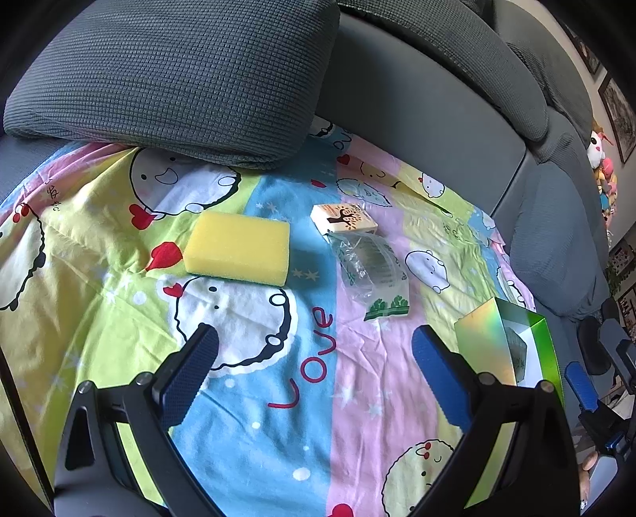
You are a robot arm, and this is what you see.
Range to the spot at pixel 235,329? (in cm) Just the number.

18.3

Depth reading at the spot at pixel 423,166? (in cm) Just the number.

50.0

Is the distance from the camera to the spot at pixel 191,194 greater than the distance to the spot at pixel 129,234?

Yes.

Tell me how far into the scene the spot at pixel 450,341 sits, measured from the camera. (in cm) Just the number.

26.3

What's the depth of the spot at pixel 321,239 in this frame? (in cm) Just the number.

29.5

